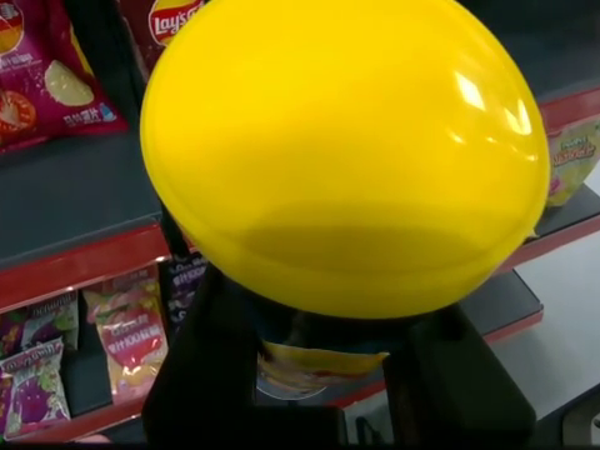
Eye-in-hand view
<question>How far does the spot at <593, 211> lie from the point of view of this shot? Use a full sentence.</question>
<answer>The spot at <593, 211> has a depth from the camera of 91.8 centimeters.</answer>
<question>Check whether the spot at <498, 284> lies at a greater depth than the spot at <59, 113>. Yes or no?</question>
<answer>Yes</answer>
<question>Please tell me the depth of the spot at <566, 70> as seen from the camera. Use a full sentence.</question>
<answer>The camera is separated from the spot at <566, 70> by 50.2 centimeters.</answer>
